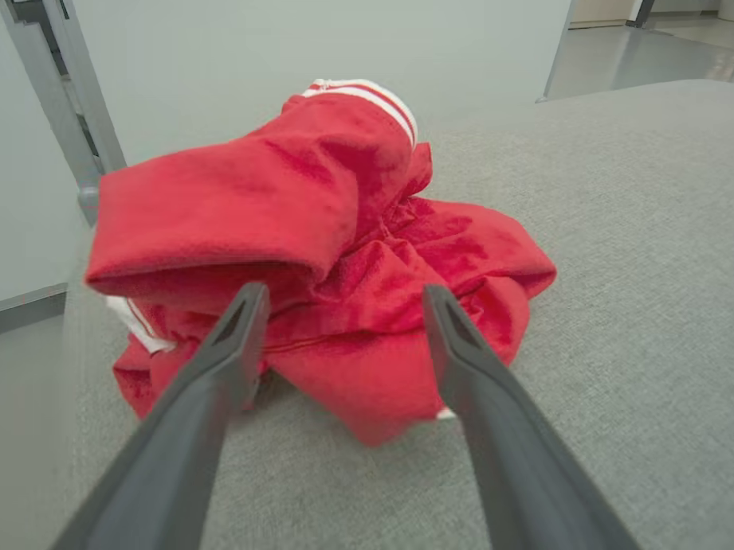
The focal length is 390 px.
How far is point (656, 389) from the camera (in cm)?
18.6
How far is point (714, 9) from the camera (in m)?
3.356
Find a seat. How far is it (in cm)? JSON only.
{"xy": [657, 256], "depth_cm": 26.1}
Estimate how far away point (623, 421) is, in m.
0.175
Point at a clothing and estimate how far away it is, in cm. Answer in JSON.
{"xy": [315, 239], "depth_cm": 14.0}
